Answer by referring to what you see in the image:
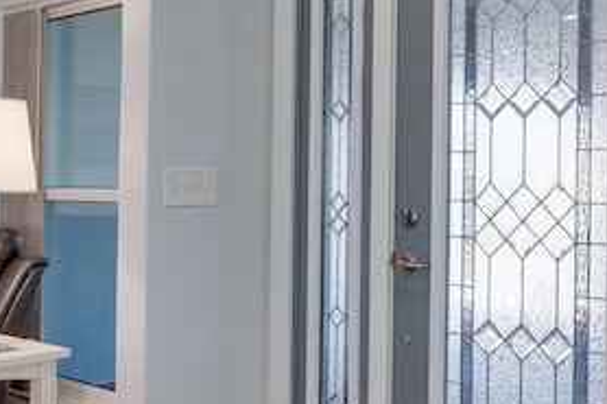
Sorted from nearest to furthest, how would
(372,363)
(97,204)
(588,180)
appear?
(588,180), (372,363), (97,204)

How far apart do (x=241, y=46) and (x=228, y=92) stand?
168 millimetres

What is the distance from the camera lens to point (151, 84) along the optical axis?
268 cm

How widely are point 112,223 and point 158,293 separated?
4.09ft

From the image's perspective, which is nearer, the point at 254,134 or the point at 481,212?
the point at 481,212

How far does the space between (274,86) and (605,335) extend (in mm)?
1391

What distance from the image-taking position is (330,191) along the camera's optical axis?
9.55ft

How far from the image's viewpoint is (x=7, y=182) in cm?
274

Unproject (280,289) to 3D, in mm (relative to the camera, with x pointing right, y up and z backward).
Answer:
(-75, -297, -2992)

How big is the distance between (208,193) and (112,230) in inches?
46.7

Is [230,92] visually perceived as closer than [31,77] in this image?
Yes

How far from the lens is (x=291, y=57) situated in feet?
9.71

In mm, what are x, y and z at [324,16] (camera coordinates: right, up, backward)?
(72, 625, -2911)

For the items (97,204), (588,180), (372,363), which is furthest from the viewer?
(97,204)

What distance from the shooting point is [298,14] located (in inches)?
116

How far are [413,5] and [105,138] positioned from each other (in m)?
1.82

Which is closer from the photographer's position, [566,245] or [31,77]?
[566,245]

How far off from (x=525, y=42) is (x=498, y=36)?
9cm

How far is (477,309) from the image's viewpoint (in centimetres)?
250

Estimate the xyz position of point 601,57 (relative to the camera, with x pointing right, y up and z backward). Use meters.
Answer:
(0.79, 0.38, -2.24)

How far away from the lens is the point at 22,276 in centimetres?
336

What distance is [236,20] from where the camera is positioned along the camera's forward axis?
2.92m

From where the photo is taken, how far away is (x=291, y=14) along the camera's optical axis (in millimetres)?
2955
